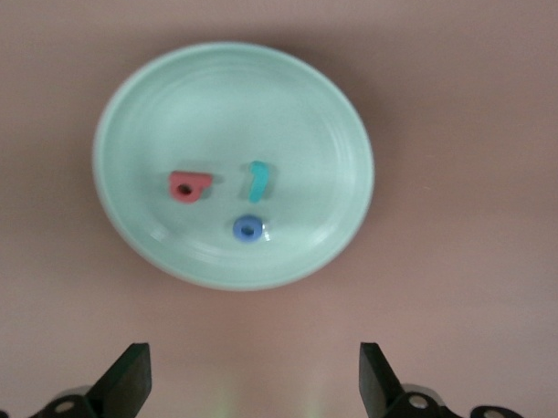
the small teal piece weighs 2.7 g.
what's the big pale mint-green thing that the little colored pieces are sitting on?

it's a plate.

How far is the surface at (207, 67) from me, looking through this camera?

9.0 inches

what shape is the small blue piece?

it's round like a ring, with a hole in the middle.

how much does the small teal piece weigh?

it weighs 2.7 g.

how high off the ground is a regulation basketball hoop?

10 feet, about 3.05 m

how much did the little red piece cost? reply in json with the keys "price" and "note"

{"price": null, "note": "can't tell the price from the photo"}

